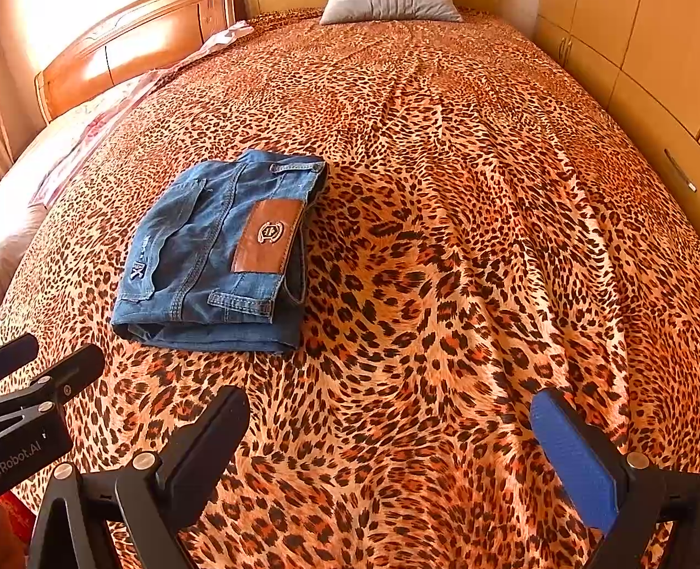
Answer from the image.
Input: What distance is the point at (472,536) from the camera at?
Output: 0.175 m
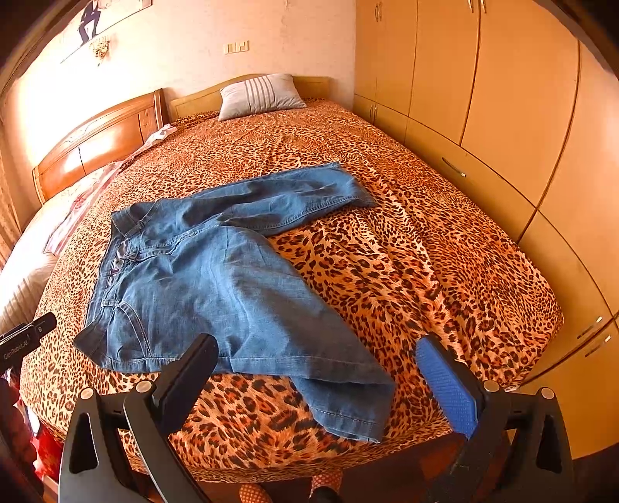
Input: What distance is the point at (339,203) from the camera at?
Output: 0.433 m
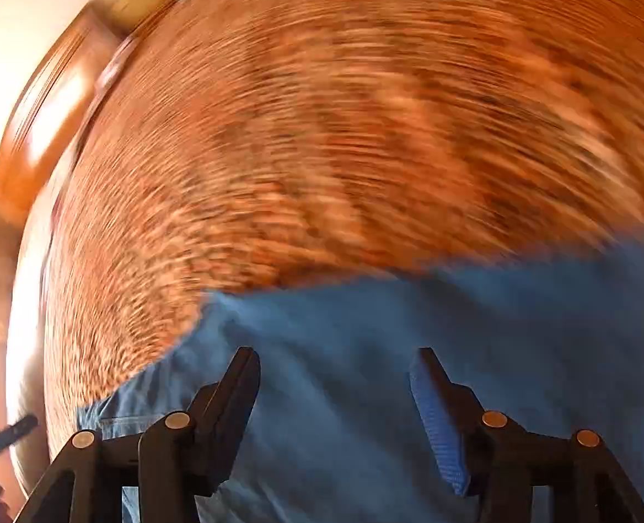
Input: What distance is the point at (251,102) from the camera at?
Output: 0.366 m
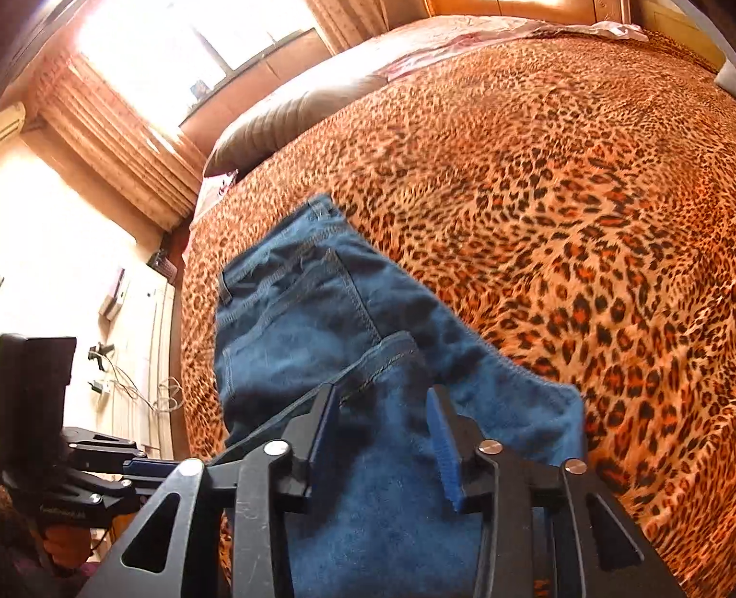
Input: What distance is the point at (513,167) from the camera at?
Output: 0.280 m
